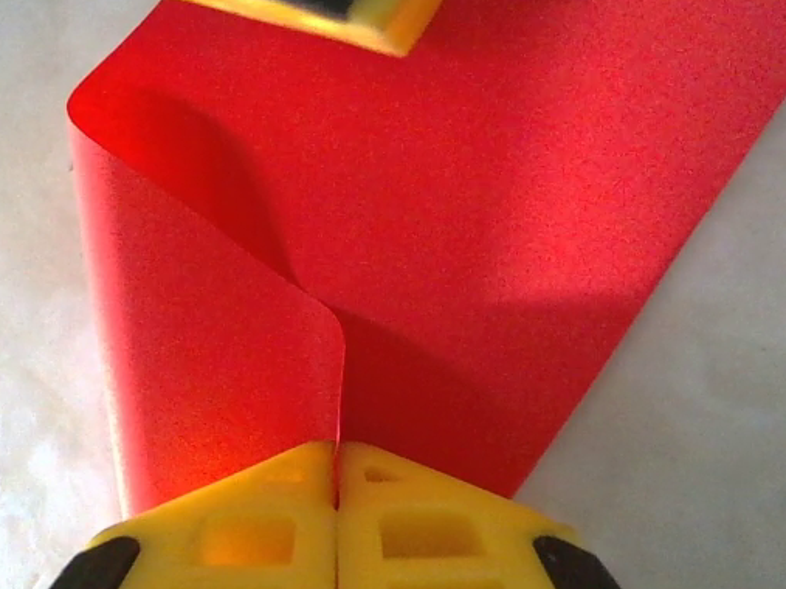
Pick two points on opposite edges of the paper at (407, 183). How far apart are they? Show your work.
True span ~ 10.8 cm
Edges: (82, 197), (732, 170)
Apparent span = sqrt((732 - 82)**2 + (197 - 170)**2) = 651 px
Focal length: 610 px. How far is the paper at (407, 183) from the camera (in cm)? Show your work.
Depth = focal length * true span / apparent span = 610 * 10.8 / 651 = 10.1 cm
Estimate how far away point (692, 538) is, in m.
0.081
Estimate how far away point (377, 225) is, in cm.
9.6
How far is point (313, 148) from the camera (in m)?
0.101
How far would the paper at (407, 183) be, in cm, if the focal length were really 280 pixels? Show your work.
Depth = focal length * true span / apparent span = 280 * 10.8 / 651 = 4.6 cm
